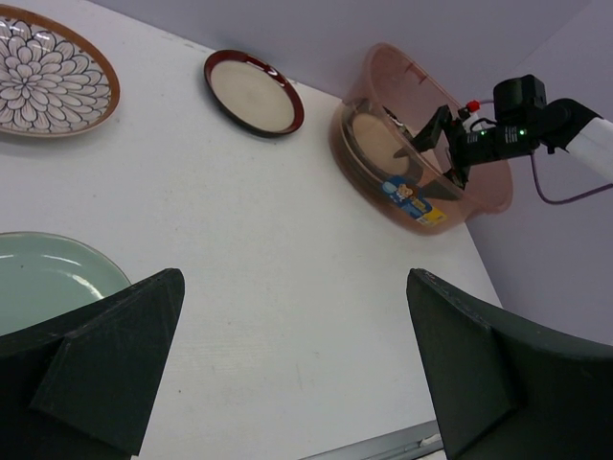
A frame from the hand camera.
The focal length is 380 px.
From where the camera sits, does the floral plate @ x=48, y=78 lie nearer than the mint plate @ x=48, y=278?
no

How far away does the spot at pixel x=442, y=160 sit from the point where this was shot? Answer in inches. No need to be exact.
The camera is 31 inches from the spot at pixel x=442, y=160.

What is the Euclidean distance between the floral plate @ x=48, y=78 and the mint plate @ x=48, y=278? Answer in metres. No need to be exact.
Estimated: 0.27 metres.

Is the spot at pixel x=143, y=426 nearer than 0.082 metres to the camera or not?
no

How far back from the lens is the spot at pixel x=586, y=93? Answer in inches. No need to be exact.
31 inches from the camera.

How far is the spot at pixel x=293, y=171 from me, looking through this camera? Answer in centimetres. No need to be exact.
It's 65 centimetres away.

